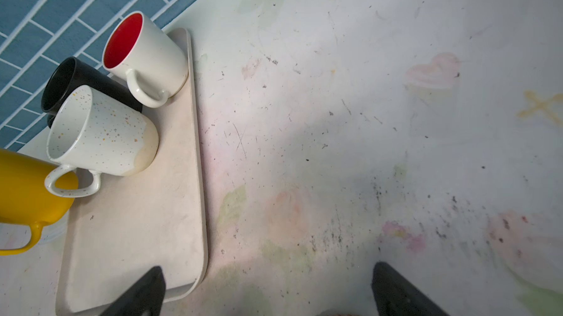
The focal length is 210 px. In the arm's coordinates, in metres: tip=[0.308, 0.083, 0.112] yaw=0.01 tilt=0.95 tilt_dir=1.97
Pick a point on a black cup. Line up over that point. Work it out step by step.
Black cup: at (75, 73)
Where the gripper would land: (320, 261)
Error right in the image ≈ -0.276 m
Error up in the image ≈ 0.210 m
Image right, in the arm's axes = (cos(yaw), sin(yaw)) = (cos(0.01), sin(0.01)) = (1.000, 0.010)
Image up, in the arm's axes = (-sin(yaw), cos(yaw)) = (-0.010, 1.000)
Move = error right × image right + error up × image up = -0.276 × (1.000, 0.010) + 0.210 × (-0.010, 1.000) = (-0.278, 0.207) m
Goal = tip + move = (0.308, 0.083) + (-0.278, 0.207) = (0.030, 0.290) m
Length of the move = √((-0.278)² + 0.207²) = 0.347 m
Lined up before moving (within 0.02 m)? 0.347 ≥ 0.02, so no
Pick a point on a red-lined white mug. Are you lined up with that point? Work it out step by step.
Red-lined white mug: at (144, 57)
Where the gripper would land: (320, 261)
Error right in the image ≈ -0.181 m
Error up in the image ≈ 0.219 m
Image right, in the arm's axes = (cos(yaw), sin(yaw)) = (cos(0.01), sin(0.01)) = (1.000, 0.010)
Image up, in the arm's axes = (-sin(yaw), cos(yaw)) = (-0.010, 1.000)
Move = error right × image right + error up × image up = -0.181 × (1.000, 0.010) + 0.219 × (-0.010, 1.000) = (-0.183, 0.217) m
Goal = tip + move = (0.308, 0.083) + (-0.183, 0.217) = (0.125, 0.300) m
Length of the move = √((-0.183)² + 0.217²) = 0.284 m
Lined up (within 0.02 m)? 0.284 ≥ 0.02, so no
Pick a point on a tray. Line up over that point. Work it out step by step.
Tray: at (136, 226)
Where the gripper would land: (320, 261)
Error right in the image ≈ -0.242 m
Error up in the image ≈ 0.033 m
Image right, in the arm's axes = (cos(yaw), sin(yaw)) = (cos(0.01), sin(0.01)) = (1.000, 0.010)
Image up, in the arm's axes = (-sin(yaw), cos(yaw)) = (-0.010, 1.000)
Move = error right × image right + error up × image up = -0.242 × (1.000, 0.010) + 0.033 × (-0.010, 1.000) = (-0.242, 0.031) m
Goal = tip + move = (0.308, 0.083) + (-0.242, 0.031) = (0.066, 0.114) m
Length of the move = √((-0.242)² + 0.031²) = 0.244 m
Lined up before moving (within 0.02 m)? 0.244 ≥ 0.02, so no
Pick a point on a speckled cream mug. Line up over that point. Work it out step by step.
Speckled cream mug: at (102, 138)
Where the gripper would land: (320, 261)
Error right in the image ≈ -0.213 m
Error up in the image ≈ 0.118 m
Image right, in the arm's axes = (cos(yaw), sin(yaw)) = (cos(0.01), sin(0.01)) = (1.000, 0.010)
Image up, in the arm's axes = (-sin(yaw), cos(yaw)) = (-0.010, 1.000)
Move = error right × image right + error up × image up = -0.213 × (1.000, 0.010) + 0.118 × (-0.010, 1.000) = (-0.214, 0.116) m
Goal = tip + move = (0.308, 0.083) + (-0.214, 0.116) = (0.094, 0.199) m
Length of the move = √((-0.214)² + 0.116²) = 0.243 m
Lined up before moving (within 0.02 m)? 0.243 ≥ 0.02, so no
